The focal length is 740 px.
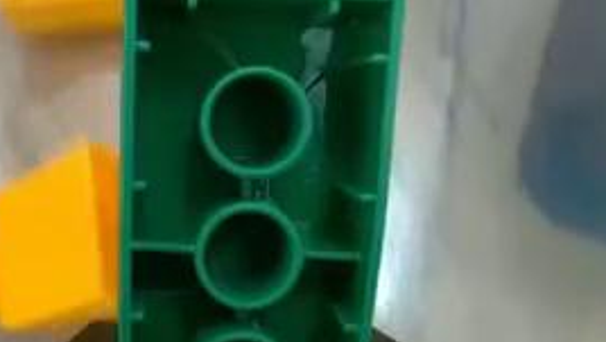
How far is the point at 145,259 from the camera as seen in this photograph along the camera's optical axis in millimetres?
96

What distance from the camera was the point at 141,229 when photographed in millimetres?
95

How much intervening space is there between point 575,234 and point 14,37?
0.163 metres

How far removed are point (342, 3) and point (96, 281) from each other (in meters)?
0.070

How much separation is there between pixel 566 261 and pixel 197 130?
0.457 ft

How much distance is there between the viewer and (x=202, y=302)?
98 millimetres

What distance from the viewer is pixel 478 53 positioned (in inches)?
8.62

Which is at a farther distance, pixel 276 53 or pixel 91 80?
pixel 91 80

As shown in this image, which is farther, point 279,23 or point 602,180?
point 602,180

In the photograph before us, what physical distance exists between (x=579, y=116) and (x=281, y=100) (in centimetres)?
14.3

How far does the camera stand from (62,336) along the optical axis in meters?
0.182

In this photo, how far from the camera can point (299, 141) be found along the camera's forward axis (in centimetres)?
8.5

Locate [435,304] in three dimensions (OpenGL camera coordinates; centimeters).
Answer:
(3.3, -3.5, -19.7)

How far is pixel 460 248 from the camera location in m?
0.203

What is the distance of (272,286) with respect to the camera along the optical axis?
8.9 centimetres

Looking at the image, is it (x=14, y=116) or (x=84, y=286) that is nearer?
(x=84, y=286)

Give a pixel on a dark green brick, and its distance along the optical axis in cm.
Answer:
[256, 248], 9.6 cm

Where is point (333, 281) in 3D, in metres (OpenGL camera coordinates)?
(0.004, -0.015, -0.097)
